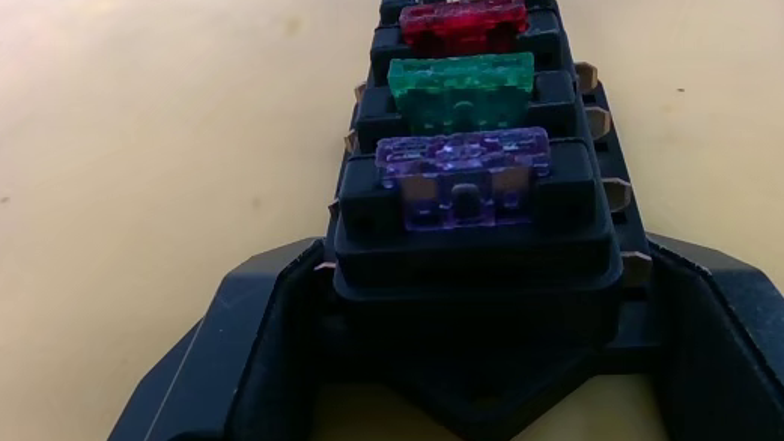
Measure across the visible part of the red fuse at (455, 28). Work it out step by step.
Actual size ≈ 2.4 cm
Edges: (403, 35), (526, 20)
Apparent size = sqrt((526 - 403)^2 + (35 - 20)^2) = 124 px
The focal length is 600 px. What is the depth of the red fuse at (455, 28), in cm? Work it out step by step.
Depth = focal length * actual size / apparent size = 600 * 2.4 / 124 = 11.6 cm
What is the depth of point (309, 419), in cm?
8.8
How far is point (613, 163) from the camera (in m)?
0.105
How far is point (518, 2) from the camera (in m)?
0.119
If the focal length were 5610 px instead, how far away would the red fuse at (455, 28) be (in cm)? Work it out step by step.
Depth = focal length * actual size / apparent size = 5610 * 2.4 / 124 = 108.6 cm
